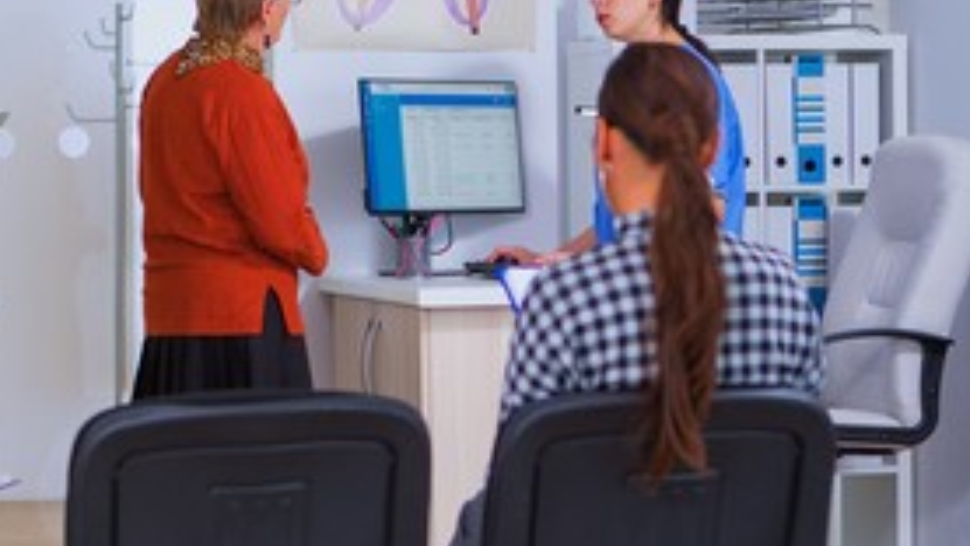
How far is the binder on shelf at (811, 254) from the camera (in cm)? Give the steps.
Edge pixels: (816, 196), (816, 308)
Actual size ≈ 28.6 cm
Size in pixels = 308 - 196 = 112 px
Focal length ≈ 2330 px
Distance from the camera = focal length × actual size / size in pixels = 2330 × 28.6 / 112 = 595.0 cm
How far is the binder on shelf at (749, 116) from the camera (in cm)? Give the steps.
Edge pixels: (734, 62), (759, 188)
Actual size ≈ 32.6 cm
Size in pixels = √((759 - 734)² + (188 - 62)²) = 128 px
Distance from the camera = focal length × actual size / size in pixels = 2330 × 32.6 / 128 = 593.4 cm
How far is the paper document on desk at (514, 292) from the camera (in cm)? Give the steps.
Edge pixels: (516, 266), (516, 313)
Actual size ≈ 7.6 cm
Size in pixels = 313 - 266 = 47 px
Distance from the camera = focal length × actual size / size in pixels = 2330 × 7.6 / 47 = 376.8 cm
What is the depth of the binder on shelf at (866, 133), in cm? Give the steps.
Edge pixels: (864, 61), (864, 187)
Actual size ≈ 32.1 cm
Size in pixels = 187 - 61 = 126 px
Distance from the camera = focal length × actual size / size in pixels = 2330 × 32.1 / 126 = 593.6 cm
